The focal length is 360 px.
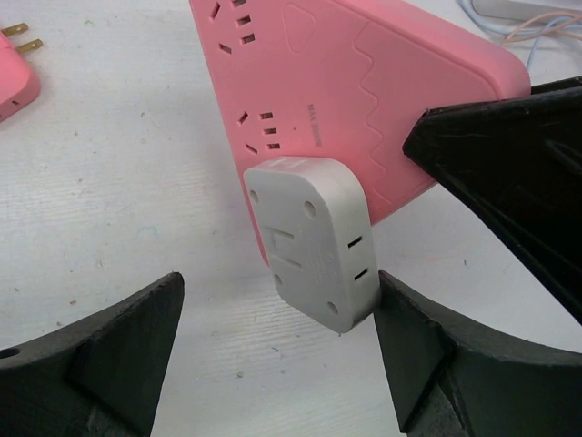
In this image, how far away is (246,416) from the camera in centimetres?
25.4

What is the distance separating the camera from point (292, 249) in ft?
0.432

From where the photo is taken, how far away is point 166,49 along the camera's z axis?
251 millimetres

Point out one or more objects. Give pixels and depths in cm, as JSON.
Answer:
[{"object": "socket", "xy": [382, 91], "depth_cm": 10.6}, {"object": "plug", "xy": [314, 240], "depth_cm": 12.0}]

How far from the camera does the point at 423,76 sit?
97 mm

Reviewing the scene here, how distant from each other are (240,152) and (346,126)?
57 millimetres

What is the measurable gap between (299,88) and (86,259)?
19.0cm

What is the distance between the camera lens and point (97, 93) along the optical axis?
238mm

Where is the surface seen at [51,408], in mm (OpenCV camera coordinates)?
(-47, 35, 67)

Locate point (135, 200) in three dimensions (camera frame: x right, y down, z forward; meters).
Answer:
(-0.111, -0.014, 0.241)

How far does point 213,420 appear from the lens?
0.248m

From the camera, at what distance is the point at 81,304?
0.754ft

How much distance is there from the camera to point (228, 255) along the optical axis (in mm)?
256

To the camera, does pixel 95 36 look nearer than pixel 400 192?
No

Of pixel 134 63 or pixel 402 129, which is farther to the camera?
pixel 134 63

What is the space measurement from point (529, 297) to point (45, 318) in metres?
0.389

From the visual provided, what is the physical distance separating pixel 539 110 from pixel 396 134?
0.126ft

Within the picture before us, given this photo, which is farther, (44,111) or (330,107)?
(44,111)
